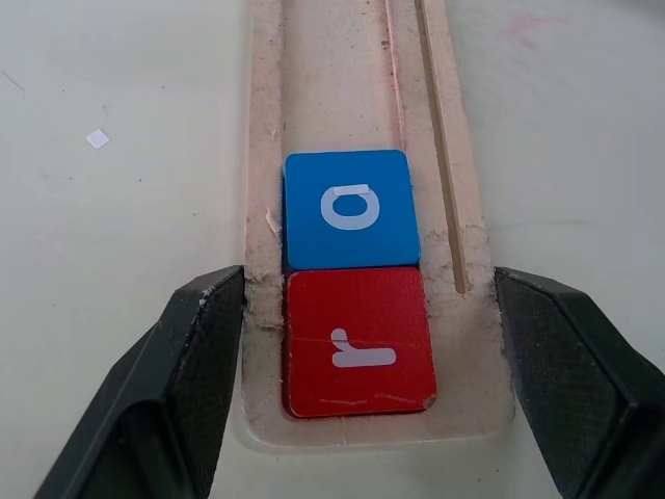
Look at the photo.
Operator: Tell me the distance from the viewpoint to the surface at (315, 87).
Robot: Looks like 11.5 cm.
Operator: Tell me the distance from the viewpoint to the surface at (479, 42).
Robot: Looks like 12.5 cm.
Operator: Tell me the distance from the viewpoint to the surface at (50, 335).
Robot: Looks like 9.6 cm.
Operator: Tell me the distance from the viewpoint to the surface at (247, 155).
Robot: Looks like 11.1 cm.
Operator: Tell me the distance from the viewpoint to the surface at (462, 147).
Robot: Looks like 10.9 cm.
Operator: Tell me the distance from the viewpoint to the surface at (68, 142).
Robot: Looks like 11.3 cm.
